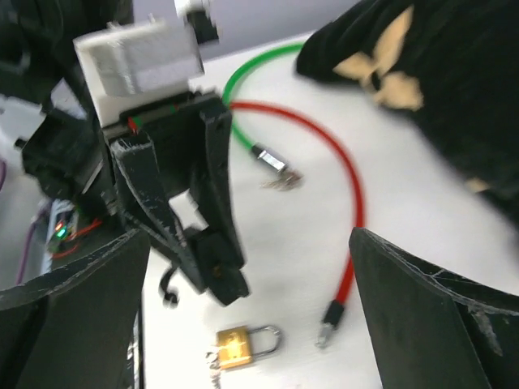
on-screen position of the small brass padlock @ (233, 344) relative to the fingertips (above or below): below
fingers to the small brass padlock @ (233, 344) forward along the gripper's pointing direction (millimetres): 25
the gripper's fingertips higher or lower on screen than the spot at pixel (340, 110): lower
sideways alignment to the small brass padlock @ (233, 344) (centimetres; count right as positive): -2
